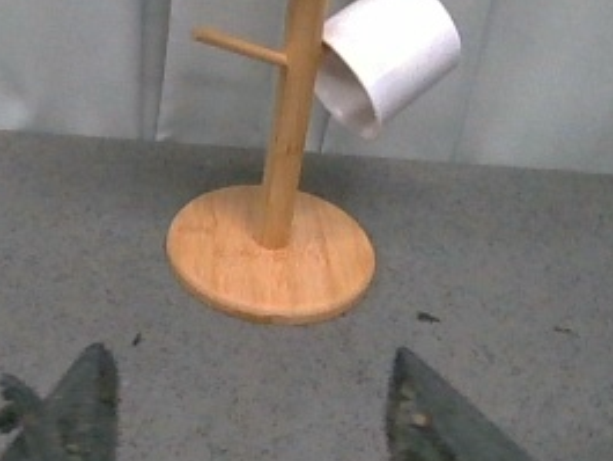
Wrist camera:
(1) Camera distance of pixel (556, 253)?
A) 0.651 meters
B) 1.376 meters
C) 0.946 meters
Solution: A)
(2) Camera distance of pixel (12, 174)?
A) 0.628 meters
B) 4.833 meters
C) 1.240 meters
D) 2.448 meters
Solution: A)
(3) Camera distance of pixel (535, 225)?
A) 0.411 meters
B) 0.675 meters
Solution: B)
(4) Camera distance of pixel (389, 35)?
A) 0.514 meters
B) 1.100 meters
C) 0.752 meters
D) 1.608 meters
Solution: A)
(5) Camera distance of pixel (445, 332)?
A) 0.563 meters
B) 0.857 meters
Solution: A)
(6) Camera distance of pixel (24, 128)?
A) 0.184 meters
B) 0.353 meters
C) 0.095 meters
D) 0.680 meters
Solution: D)
